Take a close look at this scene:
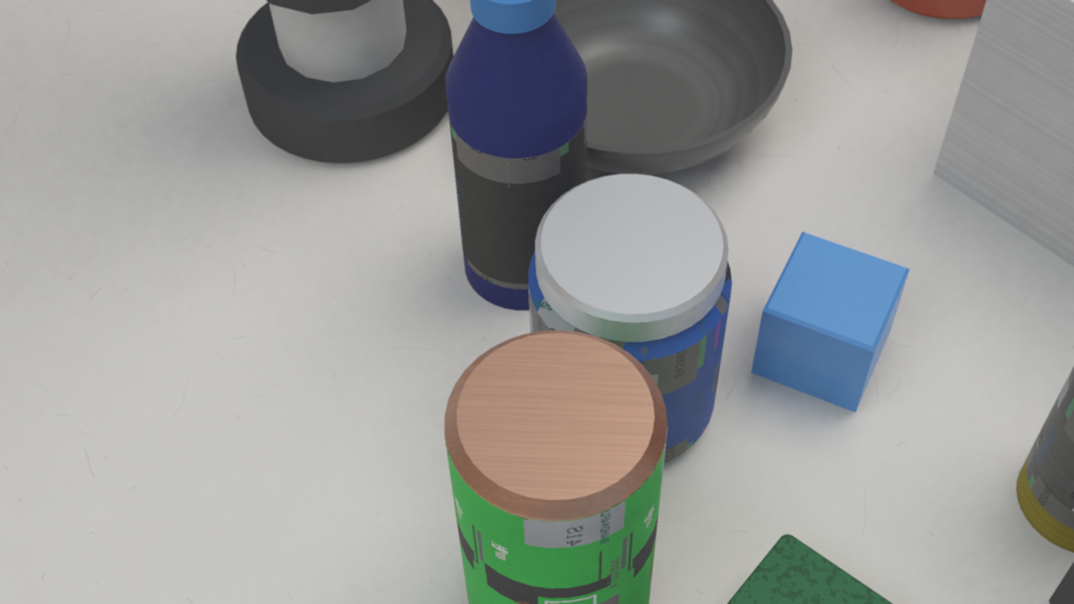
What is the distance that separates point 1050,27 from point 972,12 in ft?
0.51

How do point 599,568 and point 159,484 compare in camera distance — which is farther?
point 159,484

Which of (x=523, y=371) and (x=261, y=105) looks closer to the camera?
(x=523, y=371)

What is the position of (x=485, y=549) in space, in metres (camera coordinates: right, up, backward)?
(-0.016, -0.075, -0.413)

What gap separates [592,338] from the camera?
0.41 m

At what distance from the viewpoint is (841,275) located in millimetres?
525

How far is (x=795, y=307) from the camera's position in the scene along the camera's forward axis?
0.52 metres

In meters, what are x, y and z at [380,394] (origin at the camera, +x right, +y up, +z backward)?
(-0.063, -0.038, -0.549)

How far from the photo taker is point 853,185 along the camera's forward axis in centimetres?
61.2

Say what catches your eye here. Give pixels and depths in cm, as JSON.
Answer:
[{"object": "bowl", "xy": [675, 77], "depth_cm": 65.2}, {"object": "can", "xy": [556, 471], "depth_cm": 38.6}]

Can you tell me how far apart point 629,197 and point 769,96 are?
138 millimetres

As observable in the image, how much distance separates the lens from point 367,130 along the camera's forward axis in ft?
1.99

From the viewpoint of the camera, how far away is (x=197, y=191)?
619 mm

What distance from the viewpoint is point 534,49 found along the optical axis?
1.556ft

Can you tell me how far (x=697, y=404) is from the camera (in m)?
0.50

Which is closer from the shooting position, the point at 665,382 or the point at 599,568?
the point at 599,568

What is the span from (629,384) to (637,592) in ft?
0.28

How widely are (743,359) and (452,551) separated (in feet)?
0.47
